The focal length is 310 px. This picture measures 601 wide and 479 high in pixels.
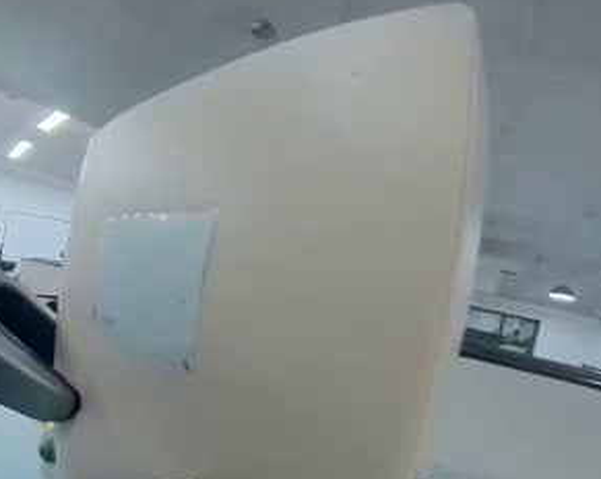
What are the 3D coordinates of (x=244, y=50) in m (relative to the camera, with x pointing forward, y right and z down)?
(3.277, -0.578, -2.066)

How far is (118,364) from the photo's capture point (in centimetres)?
12.1

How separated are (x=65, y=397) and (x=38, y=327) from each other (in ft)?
0.306

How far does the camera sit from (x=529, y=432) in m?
0.440

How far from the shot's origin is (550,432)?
422 millimetres

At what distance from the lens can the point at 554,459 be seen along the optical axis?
398 millimetres

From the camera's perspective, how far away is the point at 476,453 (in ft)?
1.550

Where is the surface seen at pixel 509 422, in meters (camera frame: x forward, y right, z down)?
(0.465, 0.419, 0.332)

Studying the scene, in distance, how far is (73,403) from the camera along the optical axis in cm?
12.8

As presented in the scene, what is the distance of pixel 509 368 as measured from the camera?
500 millimetres

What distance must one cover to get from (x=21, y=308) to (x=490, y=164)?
511.3 cm

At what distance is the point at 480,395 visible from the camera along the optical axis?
50.8 cm

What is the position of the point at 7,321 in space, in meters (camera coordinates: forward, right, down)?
(0.166, -0.210, 0.044)

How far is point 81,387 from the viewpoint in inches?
5.30
